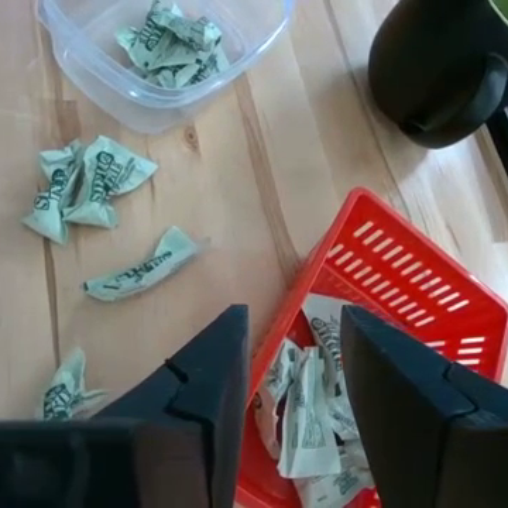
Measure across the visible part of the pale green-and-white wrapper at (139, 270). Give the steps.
True span ≈ 5.5 cm
Edges: (96, 298), (189, 239)
Span in pixels = sqrt((189 - 96)^2 + (298 - 239)^2) = 110 px
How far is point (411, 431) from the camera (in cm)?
7.2
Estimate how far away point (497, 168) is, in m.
0.385
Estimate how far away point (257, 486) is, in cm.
21.1
